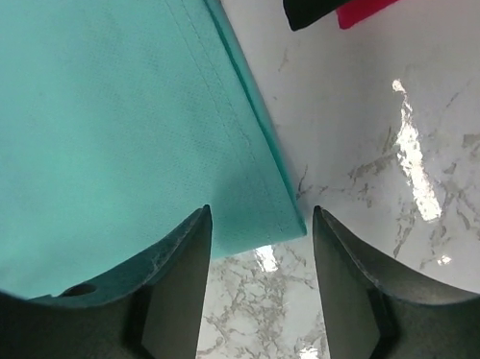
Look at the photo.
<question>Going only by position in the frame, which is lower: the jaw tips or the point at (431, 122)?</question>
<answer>the jaw tips</answer>
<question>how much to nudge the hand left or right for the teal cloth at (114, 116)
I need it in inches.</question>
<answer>left: 2.5 in</answer>
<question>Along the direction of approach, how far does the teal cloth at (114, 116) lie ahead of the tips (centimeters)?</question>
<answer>4.0 cm</answer>
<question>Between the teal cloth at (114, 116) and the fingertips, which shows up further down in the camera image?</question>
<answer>the fingertips</answer>
